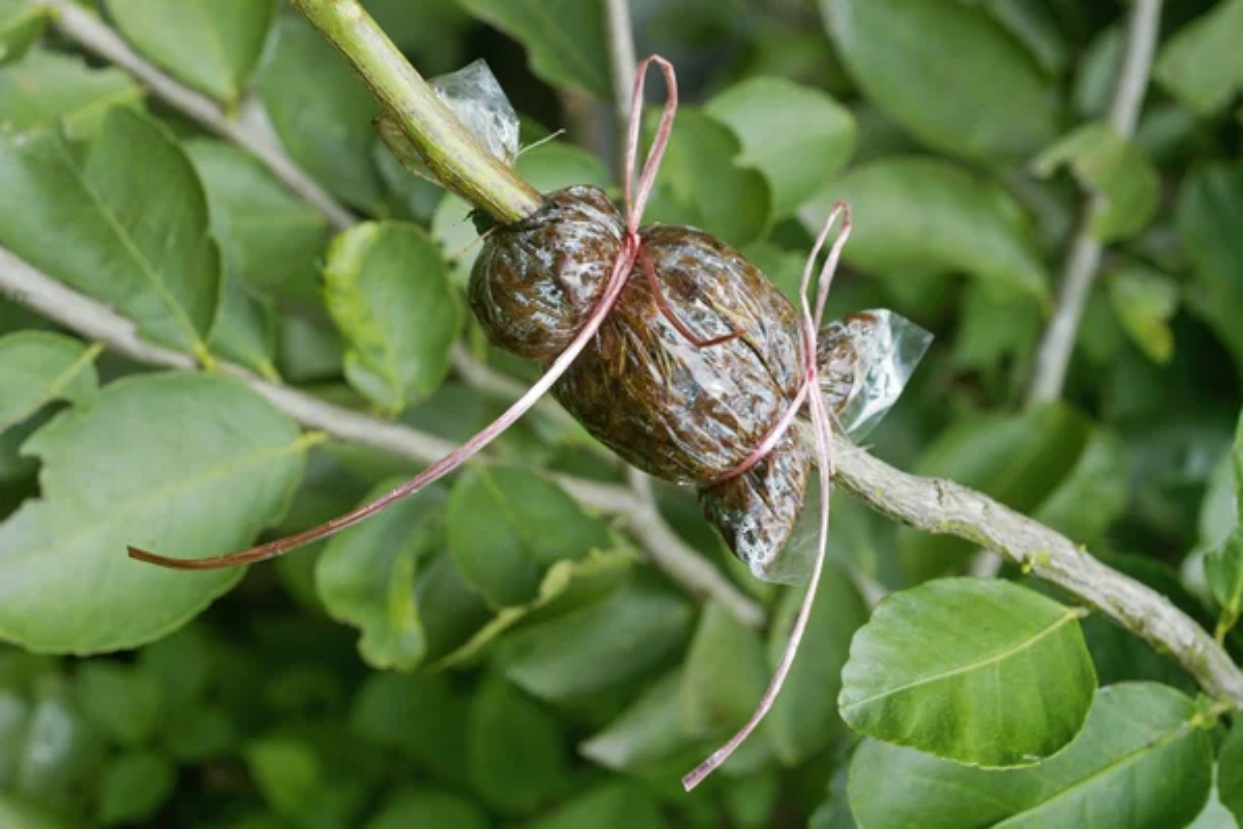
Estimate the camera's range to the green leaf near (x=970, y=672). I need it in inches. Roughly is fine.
~17 in
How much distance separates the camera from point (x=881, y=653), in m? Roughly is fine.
~0.43 m
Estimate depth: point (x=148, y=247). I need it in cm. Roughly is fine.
~54 cm
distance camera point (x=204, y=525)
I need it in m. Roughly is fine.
~0.53 m
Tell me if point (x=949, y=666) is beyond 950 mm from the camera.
nope
